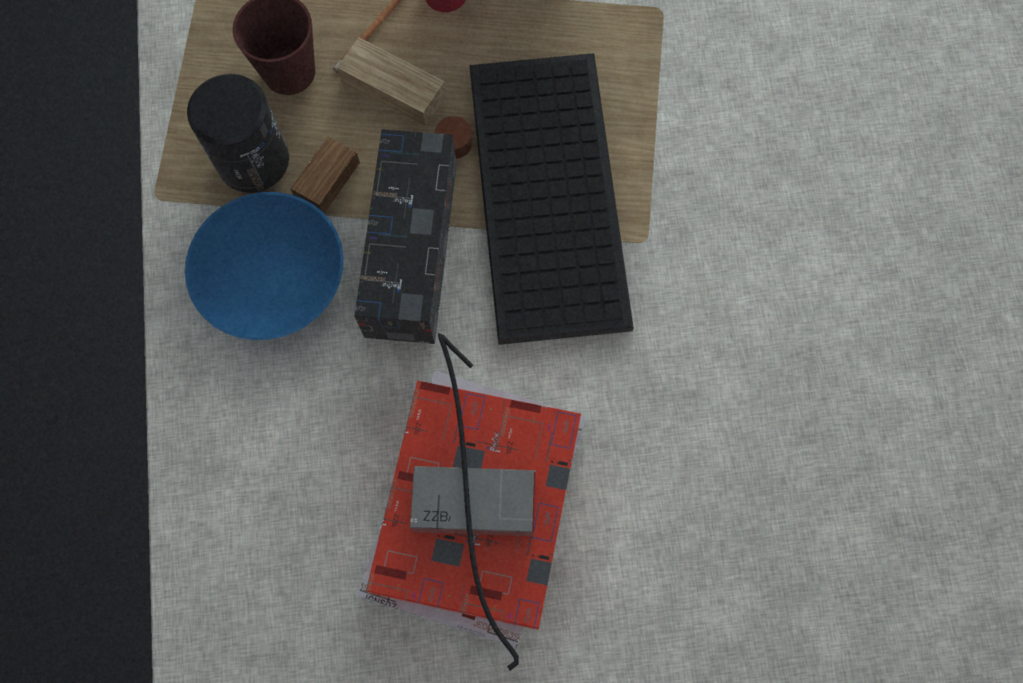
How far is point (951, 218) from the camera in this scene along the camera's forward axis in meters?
1.092

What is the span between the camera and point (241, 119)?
1.008 m

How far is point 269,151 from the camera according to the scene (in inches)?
41.48

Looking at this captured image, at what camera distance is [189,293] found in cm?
104.3

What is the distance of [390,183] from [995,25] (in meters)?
0.662

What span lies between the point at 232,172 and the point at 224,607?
0.408m

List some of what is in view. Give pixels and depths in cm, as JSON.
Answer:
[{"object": "box", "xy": [489, 501], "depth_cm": 93.8}]

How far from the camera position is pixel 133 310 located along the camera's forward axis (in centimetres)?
192.3

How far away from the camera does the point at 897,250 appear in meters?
1.082

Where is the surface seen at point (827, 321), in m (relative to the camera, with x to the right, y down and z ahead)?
(0.305, -0.020, 1.061)

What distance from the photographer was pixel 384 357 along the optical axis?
1.055 metres

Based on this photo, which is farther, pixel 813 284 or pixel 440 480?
pixel 813 284

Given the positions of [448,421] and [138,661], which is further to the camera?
[138,661]

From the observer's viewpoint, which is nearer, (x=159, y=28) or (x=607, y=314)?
(x=607, y=314)

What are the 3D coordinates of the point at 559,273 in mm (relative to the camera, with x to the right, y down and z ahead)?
(47, -65, 1063)

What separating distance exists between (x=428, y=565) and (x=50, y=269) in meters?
1.286

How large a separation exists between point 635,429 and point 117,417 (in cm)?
114.7

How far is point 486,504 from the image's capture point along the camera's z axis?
93.8 centimetres
